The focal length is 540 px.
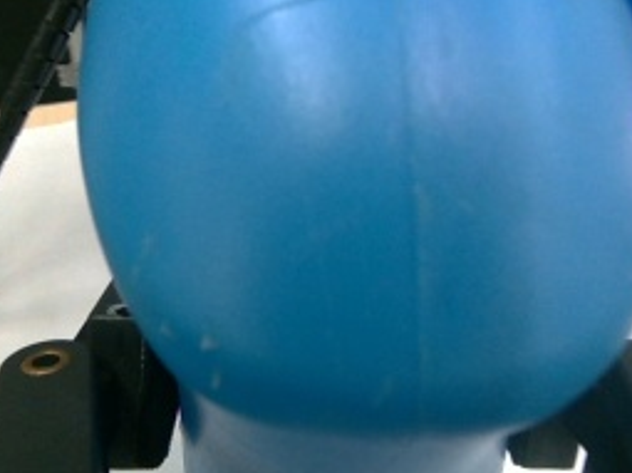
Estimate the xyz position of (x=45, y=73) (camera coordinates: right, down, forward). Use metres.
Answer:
(-0.096, -0.058, 0.183)

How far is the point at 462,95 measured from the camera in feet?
0.153

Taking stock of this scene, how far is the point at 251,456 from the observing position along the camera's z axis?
0.064m

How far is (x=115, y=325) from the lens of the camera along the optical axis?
7.6cm

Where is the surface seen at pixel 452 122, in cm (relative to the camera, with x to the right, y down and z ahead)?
(1.1, -1.0, 4.7)

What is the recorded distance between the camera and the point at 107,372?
2.96 inches

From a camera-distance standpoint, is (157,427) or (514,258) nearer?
(514,258)

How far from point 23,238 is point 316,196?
28.2 cm

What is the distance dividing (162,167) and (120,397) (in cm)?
4.2

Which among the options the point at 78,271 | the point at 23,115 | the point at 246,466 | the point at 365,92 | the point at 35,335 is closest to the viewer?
the point at 365,92

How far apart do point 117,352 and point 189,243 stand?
3.5cm

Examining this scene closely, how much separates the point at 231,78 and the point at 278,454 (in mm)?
41

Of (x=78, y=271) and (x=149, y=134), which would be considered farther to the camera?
(x=78, y=271)

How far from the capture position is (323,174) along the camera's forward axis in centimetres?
4.6

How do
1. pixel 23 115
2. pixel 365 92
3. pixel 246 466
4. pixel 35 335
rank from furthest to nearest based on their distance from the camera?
pixel 35 335 → pixel 23 115 → pixel 246 466 → pixel 365 92

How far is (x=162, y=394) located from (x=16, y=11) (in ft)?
5.415

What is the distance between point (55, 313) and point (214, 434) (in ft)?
0.664

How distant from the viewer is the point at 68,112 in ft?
1.383

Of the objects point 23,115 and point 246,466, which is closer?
point 246,466

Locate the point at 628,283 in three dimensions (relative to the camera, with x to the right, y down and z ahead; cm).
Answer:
(3.1, 0.5, 5.7)

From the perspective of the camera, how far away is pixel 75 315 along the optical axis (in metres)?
0.237

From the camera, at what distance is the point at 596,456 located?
0.073 metres

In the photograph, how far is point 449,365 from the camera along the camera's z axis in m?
0.052
